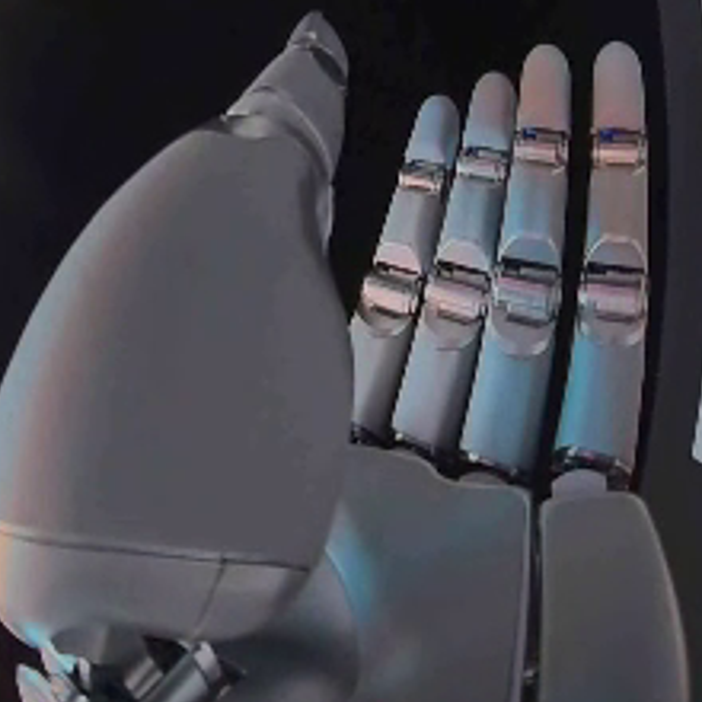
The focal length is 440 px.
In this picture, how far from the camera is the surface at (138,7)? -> The surface at (138,7) sits 25.7 inches from the camera.
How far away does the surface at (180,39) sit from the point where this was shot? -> From where the picture was taken, the surface at (180,39) is about 25.3 inches away.
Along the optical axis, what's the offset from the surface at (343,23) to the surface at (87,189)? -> Depth-wise, the surface at (87,189) exceeds the surface at (343,23) by 5.4 inches.
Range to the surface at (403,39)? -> In this image, the depth of the surface at (403,39) is roughly 22.5 inches.
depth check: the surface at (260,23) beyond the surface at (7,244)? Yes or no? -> No.
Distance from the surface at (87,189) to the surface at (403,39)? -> The direct distance between the surface at (403,39) and the surface at (87,189) works out to 24.8 inches.
